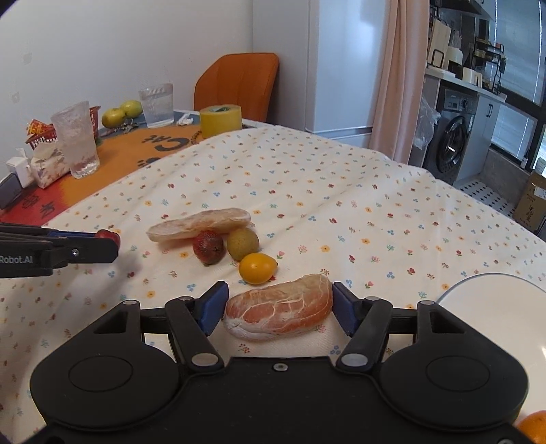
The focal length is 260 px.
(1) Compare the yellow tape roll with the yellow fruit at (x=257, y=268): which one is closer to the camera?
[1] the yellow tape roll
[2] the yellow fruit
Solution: [2] the yellow fruit
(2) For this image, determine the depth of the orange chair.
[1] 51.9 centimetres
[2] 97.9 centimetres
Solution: [2] 97.9 centimetres
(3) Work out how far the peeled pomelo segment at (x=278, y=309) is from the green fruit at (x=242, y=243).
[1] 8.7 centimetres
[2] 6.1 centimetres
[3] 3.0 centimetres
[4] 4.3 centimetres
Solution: [1] 8.7 centimetres
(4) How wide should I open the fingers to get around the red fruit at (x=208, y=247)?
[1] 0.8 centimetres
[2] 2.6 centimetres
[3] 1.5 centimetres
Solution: [2] 2.6 centimetres
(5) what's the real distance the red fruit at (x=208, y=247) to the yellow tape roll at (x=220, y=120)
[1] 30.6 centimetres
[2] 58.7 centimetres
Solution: [1] 30.6 centimetres
